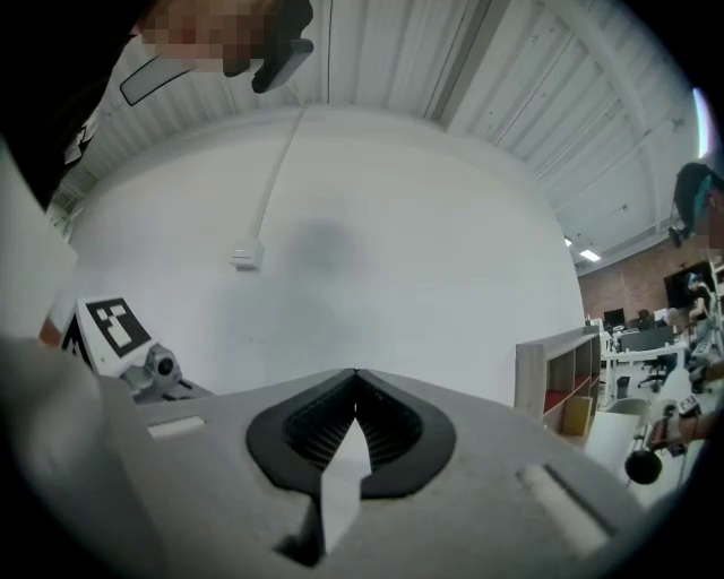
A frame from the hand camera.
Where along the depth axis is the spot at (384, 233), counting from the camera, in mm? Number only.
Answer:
552
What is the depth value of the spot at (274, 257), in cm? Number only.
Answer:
49.1
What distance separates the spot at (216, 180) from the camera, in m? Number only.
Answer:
0.545
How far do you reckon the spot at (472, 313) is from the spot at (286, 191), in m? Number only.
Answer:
0.786
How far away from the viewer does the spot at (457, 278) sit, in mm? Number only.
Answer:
540
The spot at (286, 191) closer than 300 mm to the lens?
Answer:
no
